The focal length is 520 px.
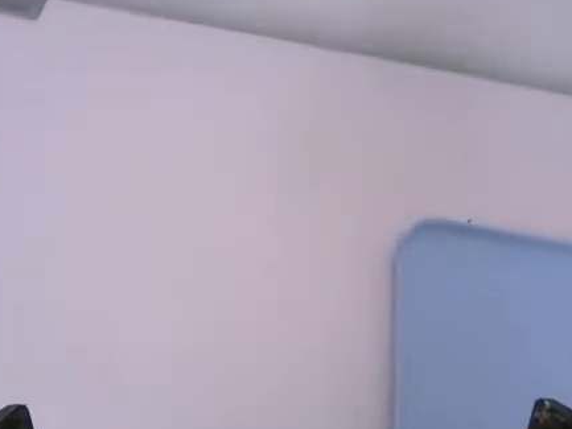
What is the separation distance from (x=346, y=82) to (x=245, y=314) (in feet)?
0.775

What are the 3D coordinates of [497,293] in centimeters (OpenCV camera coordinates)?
(15.5, 5.8, 37.8)

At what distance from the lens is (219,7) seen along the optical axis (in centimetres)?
48.9

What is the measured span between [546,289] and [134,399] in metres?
0.303

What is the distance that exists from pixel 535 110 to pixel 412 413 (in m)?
0.316

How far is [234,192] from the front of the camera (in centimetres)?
39.1

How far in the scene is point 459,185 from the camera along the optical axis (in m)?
0.428

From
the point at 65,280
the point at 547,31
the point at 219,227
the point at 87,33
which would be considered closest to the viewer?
the point at 65,280

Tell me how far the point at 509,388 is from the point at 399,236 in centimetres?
12.9

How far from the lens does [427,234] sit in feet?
1.295

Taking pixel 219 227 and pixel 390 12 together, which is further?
pixel 390 12

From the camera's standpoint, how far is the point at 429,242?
392 millimetres

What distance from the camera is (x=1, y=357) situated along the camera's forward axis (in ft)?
1.004

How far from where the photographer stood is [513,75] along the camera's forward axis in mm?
528

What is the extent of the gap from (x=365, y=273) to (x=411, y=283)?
3.4cm

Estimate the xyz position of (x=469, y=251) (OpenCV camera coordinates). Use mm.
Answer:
(139, 28, 393)

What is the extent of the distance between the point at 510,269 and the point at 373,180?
124 mm

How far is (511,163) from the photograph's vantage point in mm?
449

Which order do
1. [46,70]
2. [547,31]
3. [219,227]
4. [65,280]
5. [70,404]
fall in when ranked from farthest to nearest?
1. [547,31]
2. [46,70]
3. [219,227]
4. [65,280]
5. [70,404]

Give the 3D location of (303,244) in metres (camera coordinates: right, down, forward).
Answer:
(0.012, 0.022, 0.377)

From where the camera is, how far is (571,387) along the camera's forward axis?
0.349 m

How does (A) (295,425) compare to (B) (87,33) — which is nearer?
(A) (295,425)

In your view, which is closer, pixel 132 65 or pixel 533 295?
pixel 533 295
